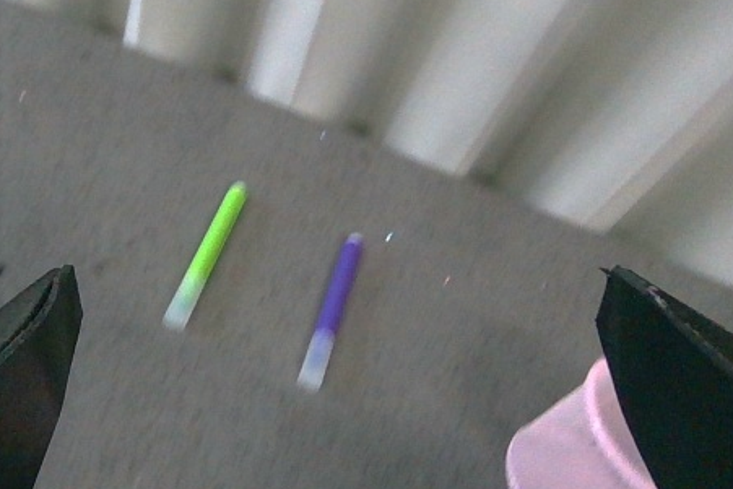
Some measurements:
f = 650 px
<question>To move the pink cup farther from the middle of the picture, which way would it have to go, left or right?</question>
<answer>right</answer>
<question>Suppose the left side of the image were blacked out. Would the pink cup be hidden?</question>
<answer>no</answer>
